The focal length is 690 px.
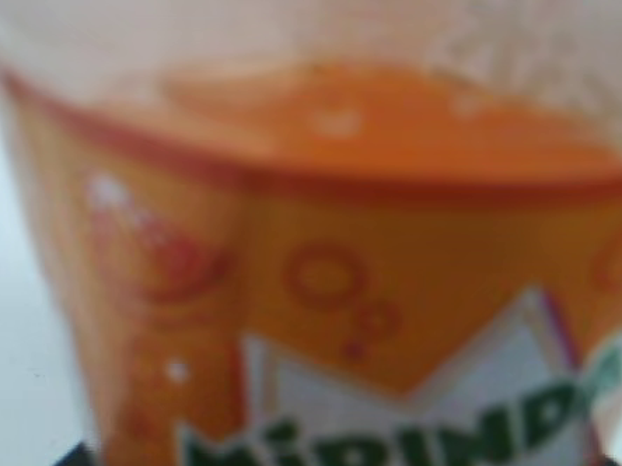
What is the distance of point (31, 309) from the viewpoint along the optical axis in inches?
7.28

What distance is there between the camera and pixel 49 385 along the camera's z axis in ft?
0.546

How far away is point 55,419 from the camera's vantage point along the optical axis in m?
0.159

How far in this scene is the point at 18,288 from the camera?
0.626 feet
